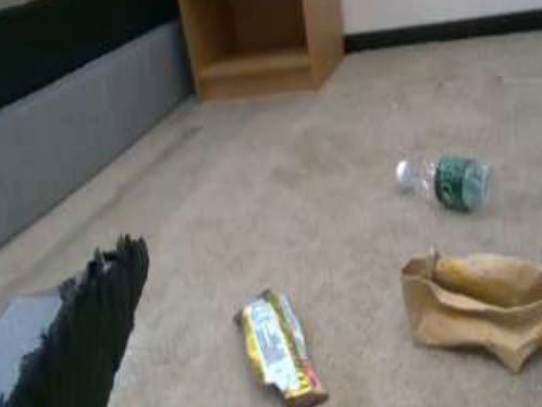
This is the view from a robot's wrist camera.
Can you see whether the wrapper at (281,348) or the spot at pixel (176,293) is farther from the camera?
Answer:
I think the spot at pixel (176,293).
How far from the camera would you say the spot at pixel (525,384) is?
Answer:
53.1 centimetres.
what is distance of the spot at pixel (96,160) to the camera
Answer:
Somewhere near 137.8 centimetres.
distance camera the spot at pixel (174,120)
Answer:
Estimated at 161.1 centimetres.
